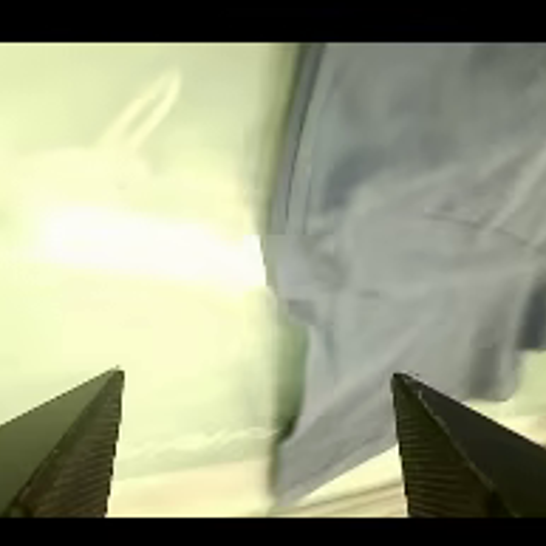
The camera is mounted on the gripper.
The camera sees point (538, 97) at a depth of 25.3 cm.
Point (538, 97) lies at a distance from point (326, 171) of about 9.4 cm.
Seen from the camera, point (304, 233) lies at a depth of 23.7 cm.
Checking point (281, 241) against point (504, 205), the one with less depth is point (281, 241).
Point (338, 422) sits 37.1 cm from the camera.
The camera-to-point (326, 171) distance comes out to 21.9 cm.
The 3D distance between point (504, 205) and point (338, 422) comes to 15.0 cm.
